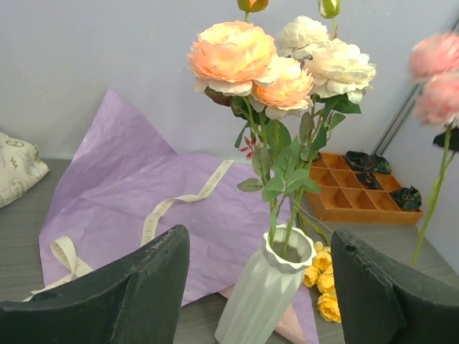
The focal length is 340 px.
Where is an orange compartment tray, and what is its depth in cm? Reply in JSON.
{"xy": [346, 203], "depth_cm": 91.6}
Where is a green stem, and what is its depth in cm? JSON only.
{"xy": [448, 133], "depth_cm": 41.5}
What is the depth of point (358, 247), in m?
0.11
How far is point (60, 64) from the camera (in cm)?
64.2
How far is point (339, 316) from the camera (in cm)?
63.8
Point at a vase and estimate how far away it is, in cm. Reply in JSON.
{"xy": [269, 280], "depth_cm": 42.0}
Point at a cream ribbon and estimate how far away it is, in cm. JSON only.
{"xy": [64, 251], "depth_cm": 55.2}
